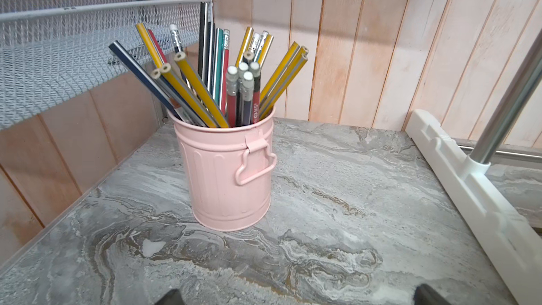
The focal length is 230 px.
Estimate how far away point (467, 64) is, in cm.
41.5
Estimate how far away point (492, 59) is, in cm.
40.9
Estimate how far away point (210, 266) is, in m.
0.214
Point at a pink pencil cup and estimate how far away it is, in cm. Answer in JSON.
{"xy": [230, 160], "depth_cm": 19.8}
